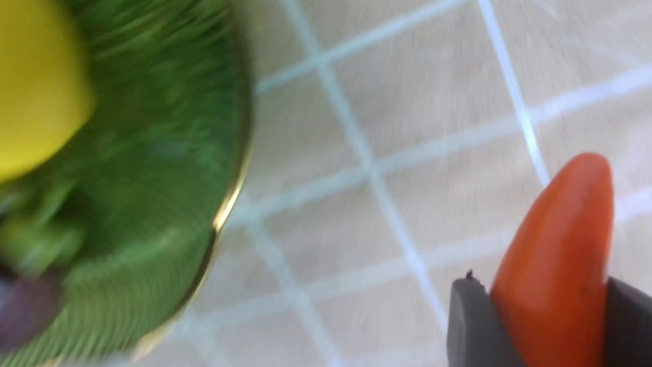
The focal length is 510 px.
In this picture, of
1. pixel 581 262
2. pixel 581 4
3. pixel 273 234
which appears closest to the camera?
pixel 581 262

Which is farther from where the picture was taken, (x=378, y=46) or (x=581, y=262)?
(x=378, y=46)

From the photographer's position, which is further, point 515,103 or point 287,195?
point 287,195

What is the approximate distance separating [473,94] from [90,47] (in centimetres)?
12.1

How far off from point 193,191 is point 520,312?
0.12 meters

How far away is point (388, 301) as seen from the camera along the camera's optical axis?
0.629 ft

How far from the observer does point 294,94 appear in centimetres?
16.5

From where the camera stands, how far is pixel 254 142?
0.17 m

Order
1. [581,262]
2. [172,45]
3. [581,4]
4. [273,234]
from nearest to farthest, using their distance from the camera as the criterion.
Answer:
[581,262], [581,4], [172,45], [273,234]

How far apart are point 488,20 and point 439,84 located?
2.2 centimetres

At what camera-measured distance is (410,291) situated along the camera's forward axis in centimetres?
18.8

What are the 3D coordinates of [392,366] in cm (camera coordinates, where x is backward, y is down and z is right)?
(-20.4, 7.4, 2.7)

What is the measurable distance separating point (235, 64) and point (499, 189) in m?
0.09

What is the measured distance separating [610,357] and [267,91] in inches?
4.69

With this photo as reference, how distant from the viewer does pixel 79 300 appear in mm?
176

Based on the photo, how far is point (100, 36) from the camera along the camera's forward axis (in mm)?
163

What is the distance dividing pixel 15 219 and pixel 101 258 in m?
0.03

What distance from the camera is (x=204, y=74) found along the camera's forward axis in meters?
0.16

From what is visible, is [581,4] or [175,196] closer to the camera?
[581,4]

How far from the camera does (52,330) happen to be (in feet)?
0.57

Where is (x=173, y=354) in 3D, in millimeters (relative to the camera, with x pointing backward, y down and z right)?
(-225, 75, -67)

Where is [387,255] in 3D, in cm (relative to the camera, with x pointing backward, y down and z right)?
(-18.4, 2.6, 2.2)

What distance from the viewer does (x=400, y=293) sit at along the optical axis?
0.19 metres
